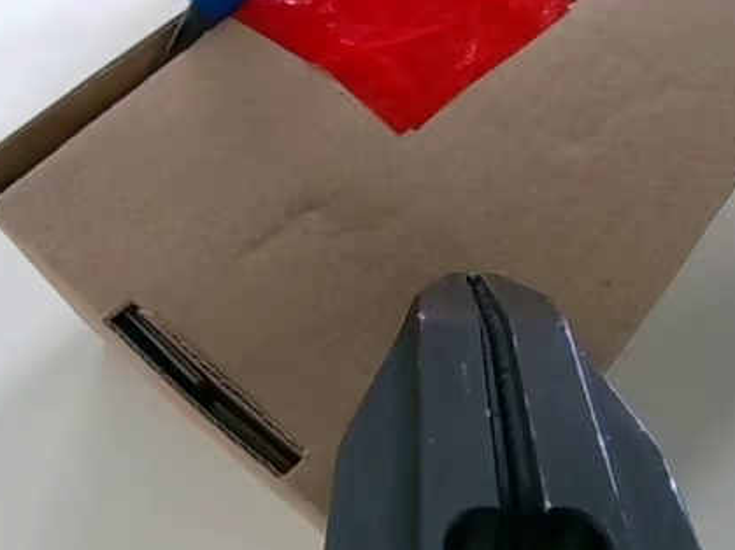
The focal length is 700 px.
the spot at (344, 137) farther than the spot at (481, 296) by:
25 millimeters
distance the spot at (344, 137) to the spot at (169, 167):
28 millimeters
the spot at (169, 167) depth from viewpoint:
112 millimeters
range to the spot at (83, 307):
107 millimeters
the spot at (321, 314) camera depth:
102 millimeters
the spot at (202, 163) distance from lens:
112 millimeters
